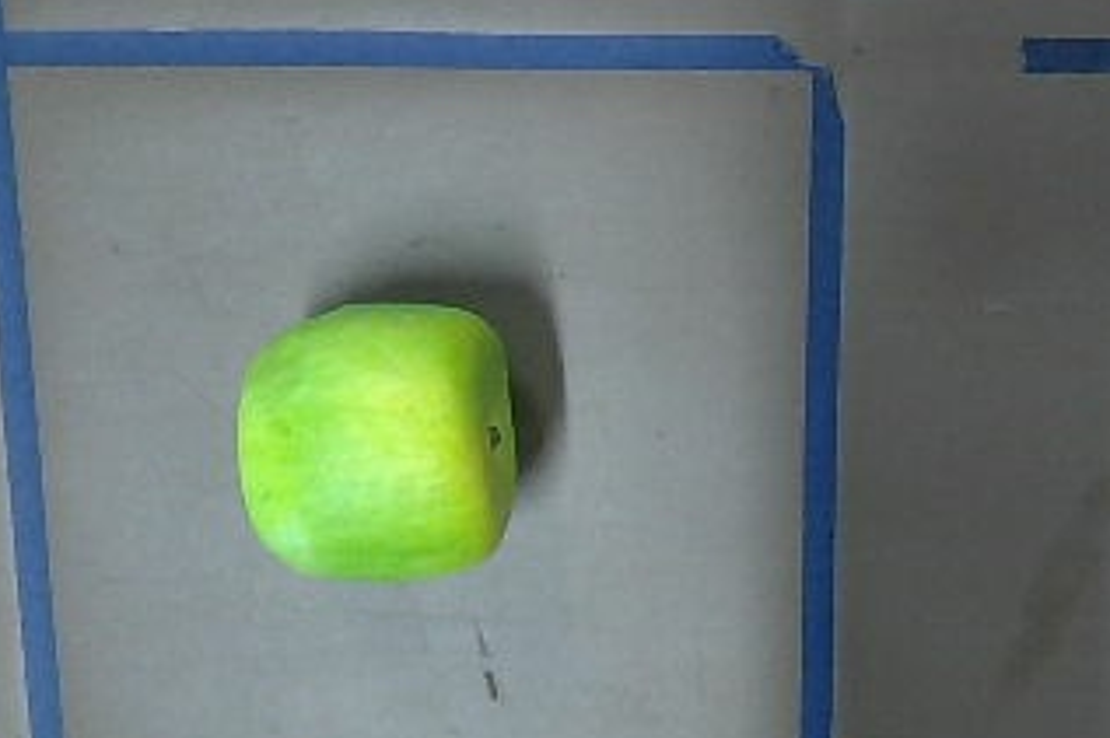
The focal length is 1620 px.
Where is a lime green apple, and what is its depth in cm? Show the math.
Pixel: (376, 445)
Edges: (236, 442), (516, 442)
Size in the image = 516 − 236 = 280 px
True size ≈ 7.4 cm
Distance = focal length × true size ÷ size in the image = 1620 × 7.4 ÷ 280 = 42.8 cm
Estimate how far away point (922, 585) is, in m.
0.501
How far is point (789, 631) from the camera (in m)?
0.503
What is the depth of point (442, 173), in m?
0.470
